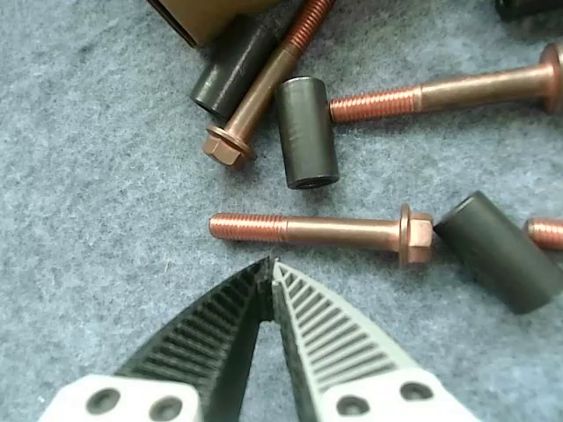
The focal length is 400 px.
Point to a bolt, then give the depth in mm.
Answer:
(321, 230), 132 mm

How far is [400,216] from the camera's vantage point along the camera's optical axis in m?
0.123

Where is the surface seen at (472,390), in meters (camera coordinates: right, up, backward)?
(0.060, -0.057, -0.126)

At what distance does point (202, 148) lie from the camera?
154 millimetres

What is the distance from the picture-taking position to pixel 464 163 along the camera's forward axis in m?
0.132

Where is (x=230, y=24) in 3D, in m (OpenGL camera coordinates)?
(-0.018, 0.067, -0.143)

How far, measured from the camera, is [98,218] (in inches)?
6.35

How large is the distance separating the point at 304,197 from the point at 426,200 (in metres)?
0.041

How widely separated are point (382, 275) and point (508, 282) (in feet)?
0.122

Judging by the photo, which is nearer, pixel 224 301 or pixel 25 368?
pixel 224 301

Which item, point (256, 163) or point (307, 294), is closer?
point (307, 294)

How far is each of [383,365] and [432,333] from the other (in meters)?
0.056

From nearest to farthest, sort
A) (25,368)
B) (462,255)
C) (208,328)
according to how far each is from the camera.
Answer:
(208,328) < (462,255) < (25,368)

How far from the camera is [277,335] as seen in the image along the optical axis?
0.463ft

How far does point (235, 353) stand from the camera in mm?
92

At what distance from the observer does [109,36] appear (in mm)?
168

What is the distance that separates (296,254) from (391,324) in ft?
0.131

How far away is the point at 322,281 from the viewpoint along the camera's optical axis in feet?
0.458
